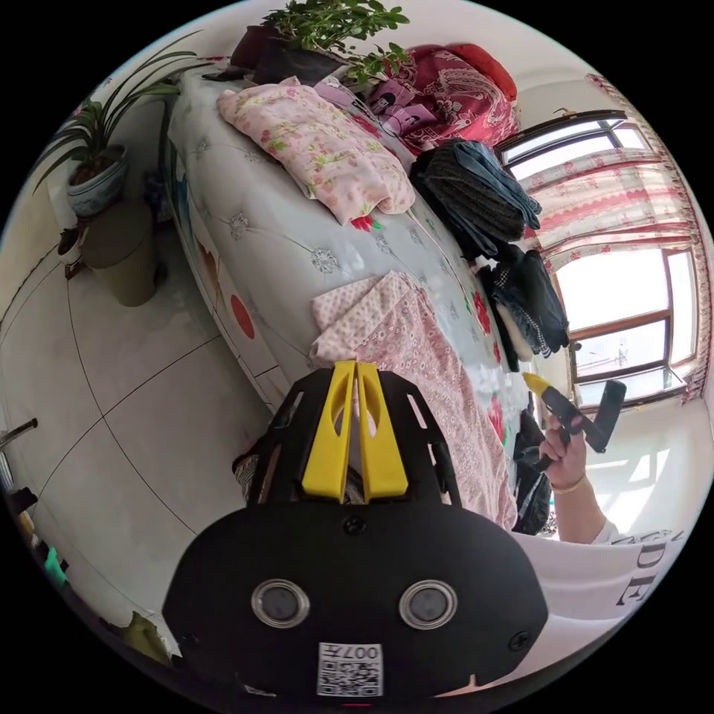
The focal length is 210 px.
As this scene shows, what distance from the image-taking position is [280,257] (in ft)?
0.75

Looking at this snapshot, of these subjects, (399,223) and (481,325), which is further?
(481,325)

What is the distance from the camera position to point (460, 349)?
1.603 feet

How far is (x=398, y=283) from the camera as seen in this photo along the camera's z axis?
30.6 cm

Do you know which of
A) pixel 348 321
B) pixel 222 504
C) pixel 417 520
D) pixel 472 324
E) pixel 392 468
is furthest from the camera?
pixel 222 504

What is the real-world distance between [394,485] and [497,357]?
85.5 cm

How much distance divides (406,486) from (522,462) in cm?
123.2

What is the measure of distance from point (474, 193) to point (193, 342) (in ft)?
4.43

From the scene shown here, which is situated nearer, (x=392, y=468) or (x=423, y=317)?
(x=392, y=468)

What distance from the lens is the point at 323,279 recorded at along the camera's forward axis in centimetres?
25.0

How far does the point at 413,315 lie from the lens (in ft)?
1.03

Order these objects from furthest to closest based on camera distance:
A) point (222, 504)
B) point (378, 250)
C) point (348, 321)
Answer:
point (222, 504) > point (378, 250) > point (348, 321)

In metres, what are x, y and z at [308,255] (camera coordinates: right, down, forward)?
(-0.066, -0.139, 0.242)

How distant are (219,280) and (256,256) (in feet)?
0.81

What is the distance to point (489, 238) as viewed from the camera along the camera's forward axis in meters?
0.61

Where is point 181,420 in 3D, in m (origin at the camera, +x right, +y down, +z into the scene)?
(-0.863, 0.272, 0.769)

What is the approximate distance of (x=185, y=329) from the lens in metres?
0.85

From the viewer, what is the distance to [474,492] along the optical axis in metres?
0.42

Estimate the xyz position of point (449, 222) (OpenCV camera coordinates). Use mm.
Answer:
(329, -522, 623)

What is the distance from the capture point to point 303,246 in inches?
9.38

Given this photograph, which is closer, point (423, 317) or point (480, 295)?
point (423, 317)

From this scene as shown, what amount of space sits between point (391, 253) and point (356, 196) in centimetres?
13.6

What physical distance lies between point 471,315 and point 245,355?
69.6 centimetres
